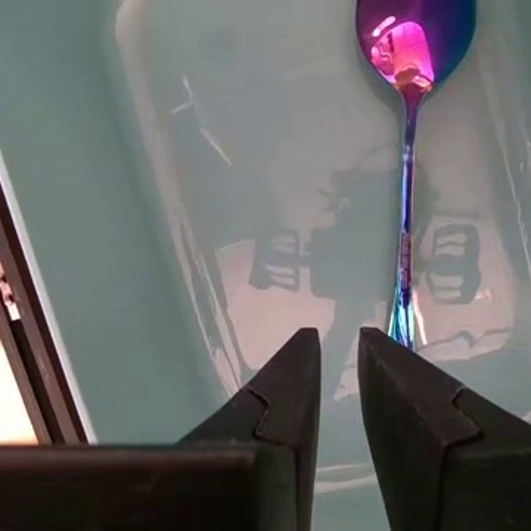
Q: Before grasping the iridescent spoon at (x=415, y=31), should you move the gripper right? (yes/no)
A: yes
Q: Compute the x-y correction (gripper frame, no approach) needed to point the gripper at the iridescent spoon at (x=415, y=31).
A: 33mm to the right, 78mm up
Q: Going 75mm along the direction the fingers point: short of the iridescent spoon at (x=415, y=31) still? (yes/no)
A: yes
